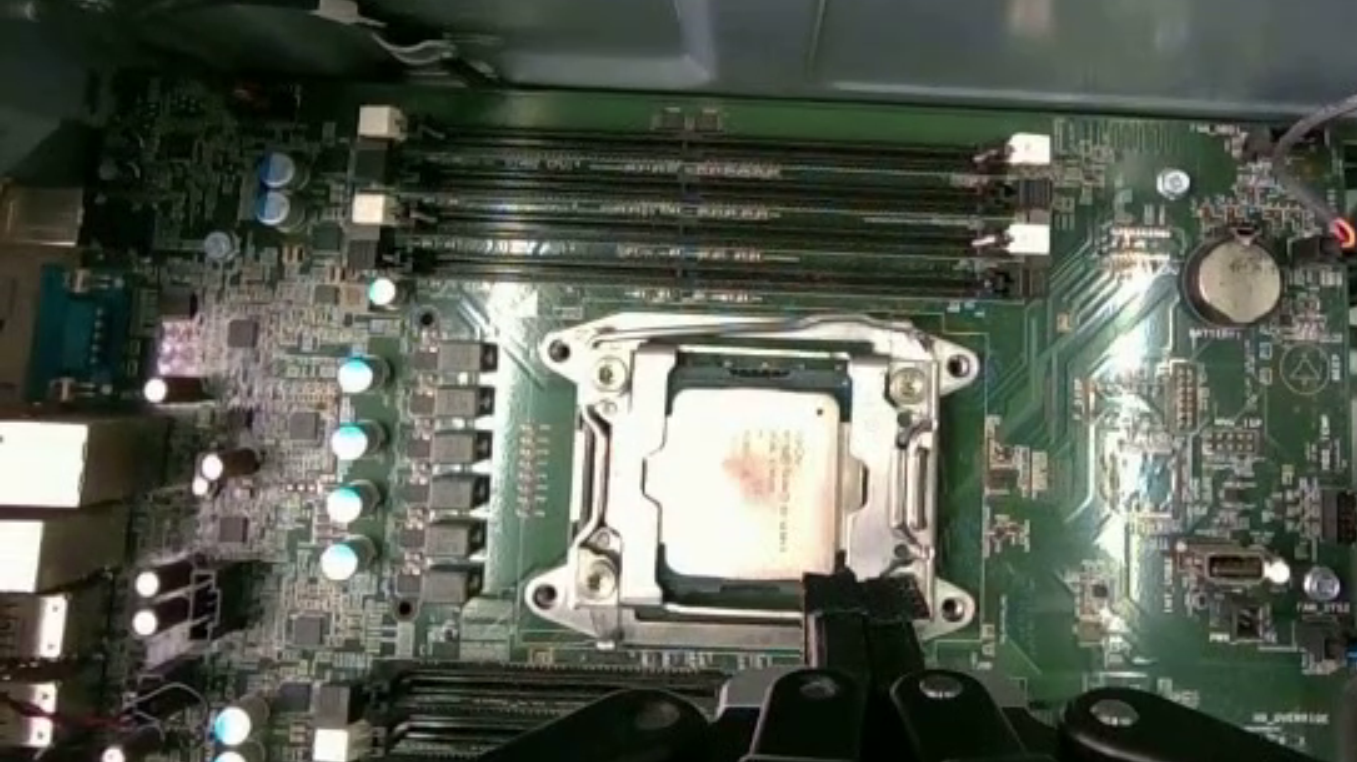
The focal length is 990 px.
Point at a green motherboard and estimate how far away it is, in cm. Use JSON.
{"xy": [1140, 523], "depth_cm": 23.3}
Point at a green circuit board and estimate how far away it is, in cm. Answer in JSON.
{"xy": [1130, 440], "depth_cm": 23.5}
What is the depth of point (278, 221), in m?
0.226
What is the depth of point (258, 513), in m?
0.226
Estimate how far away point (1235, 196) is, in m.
0.243
